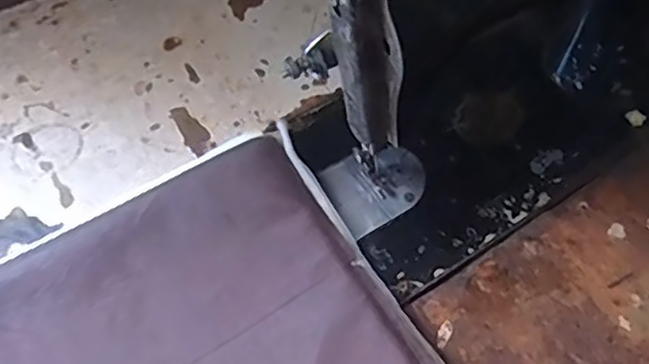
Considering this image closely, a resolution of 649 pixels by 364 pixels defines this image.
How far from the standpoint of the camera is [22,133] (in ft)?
1.823

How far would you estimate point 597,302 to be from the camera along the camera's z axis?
0.407m

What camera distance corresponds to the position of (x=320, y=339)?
16.21 inches

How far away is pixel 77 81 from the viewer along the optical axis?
0.576 m

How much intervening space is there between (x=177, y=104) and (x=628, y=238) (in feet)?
1.179

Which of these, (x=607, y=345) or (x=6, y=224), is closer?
(x=607, y=345)

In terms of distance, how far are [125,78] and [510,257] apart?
340mm

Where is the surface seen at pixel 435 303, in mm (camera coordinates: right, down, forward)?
(74, 80, 428)

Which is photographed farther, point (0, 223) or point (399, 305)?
point (0, 223)

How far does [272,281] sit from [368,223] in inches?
2.95

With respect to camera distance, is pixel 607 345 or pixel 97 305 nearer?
pixel 607 345

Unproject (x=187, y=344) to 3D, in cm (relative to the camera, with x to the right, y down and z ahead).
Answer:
(-7.6, 9.7, 42.9)

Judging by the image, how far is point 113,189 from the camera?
1.683 ft

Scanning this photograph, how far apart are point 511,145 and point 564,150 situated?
4.2 cm

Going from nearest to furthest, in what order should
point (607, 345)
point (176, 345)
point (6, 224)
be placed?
point (607, 345), point (176, 345), point (6, 224)

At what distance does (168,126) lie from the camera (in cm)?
53.9

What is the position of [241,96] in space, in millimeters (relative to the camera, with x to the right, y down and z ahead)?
(-61, -69, 546)

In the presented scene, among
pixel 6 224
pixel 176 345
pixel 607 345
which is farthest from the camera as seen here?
pixel 6 224

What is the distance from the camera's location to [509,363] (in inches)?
15.64

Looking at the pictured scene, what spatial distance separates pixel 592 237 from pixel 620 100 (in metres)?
0.127

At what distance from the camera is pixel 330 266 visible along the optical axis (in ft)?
1.431

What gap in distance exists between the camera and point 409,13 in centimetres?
36.0

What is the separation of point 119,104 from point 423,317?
11.59 inches
